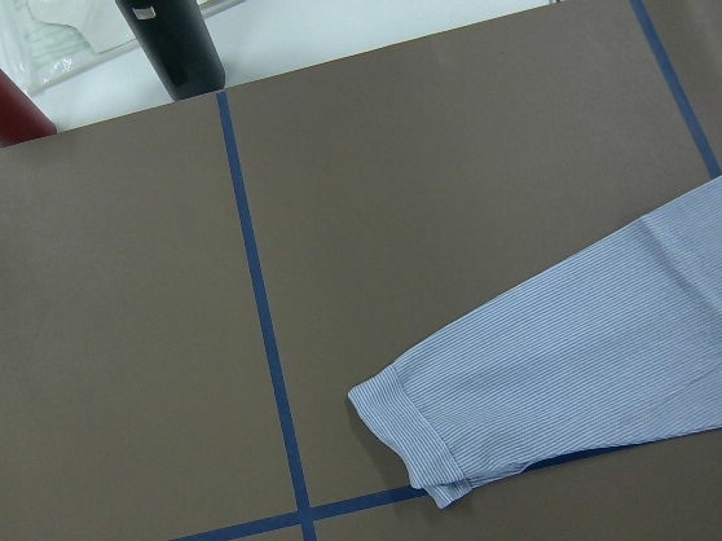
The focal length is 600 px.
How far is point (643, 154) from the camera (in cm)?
52.1
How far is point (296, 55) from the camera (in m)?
0.707
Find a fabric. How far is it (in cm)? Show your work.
Position in the image: (608, 350)
Edges: (538, 275), (625, 444)
Size in pixels = √((625 - 538)² + (444 - 275)²) = 190 px
Physical size ≈ 14.7 cm
Distance = focal length · physical size / size in pixels = 600 · 14.7 / 190 = 46.4 cm
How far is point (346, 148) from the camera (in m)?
0.553
